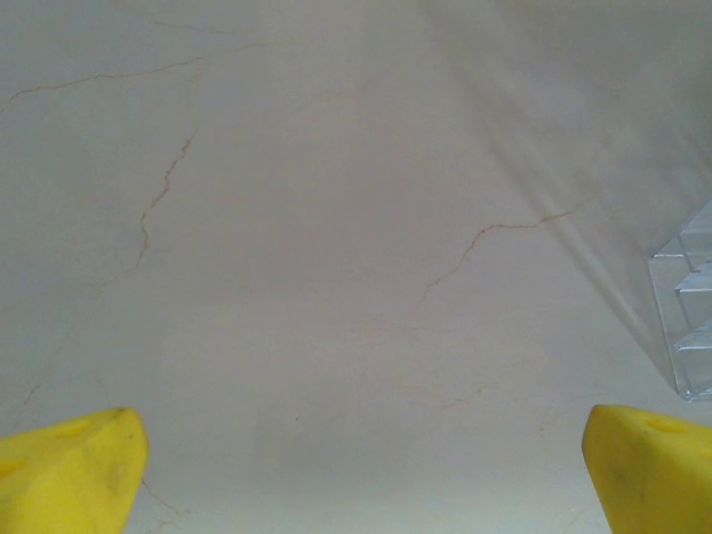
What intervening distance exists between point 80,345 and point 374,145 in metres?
0.222

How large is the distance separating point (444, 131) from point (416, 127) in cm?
2.0

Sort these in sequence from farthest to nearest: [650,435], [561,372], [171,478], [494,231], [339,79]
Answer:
[339,79] → [494,231] → [561,372] → [171,478] → [650,435]

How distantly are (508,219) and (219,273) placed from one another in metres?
0.192

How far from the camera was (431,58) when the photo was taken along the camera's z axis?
329mm

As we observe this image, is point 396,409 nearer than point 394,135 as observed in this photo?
Yes

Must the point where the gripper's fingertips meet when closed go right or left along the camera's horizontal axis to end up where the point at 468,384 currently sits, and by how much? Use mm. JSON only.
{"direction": "right", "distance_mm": 65}

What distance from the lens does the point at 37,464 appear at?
0.069 metres

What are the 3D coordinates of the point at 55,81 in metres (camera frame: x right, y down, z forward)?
(-0.210, -0.128, 0.301)

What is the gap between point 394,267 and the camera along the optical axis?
27.8cm

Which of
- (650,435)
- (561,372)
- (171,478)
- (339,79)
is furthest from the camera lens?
(339,79)

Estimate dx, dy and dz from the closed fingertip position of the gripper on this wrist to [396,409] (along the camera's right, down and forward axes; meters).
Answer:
(0.022, 0.048, 0.159)

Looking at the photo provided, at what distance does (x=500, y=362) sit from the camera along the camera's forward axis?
26.5 cm

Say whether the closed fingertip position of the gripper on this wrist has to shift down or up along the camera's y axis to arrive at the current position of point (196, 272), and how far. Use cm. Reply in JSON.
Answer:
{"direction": "up", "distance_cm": 3.1}

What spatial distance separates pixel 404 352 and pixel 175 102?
230 mm

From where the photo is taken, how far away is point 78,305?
0.257 metres

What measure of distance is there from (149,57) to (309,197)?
0.160 meters

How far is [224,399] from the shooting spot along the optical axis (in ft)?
0.812

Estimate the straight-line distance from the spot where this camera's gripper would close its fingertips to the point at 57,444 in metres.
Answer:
0.057

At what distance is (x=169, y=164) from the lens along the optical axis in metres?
0.288

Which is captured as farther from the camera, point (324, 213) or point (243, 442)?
point (324, 213)

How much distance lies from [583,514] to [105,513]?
256mm

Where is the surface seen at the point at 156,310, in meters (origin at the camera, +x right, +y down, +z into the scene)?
(-0.119, 0.027, 0.259)

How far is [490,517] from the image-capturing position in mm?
240

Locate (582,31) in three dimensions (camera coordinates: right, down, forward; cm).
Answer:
(18.2, -18.9, 34.8)

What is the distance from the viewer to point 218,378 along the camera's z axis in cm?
25.1
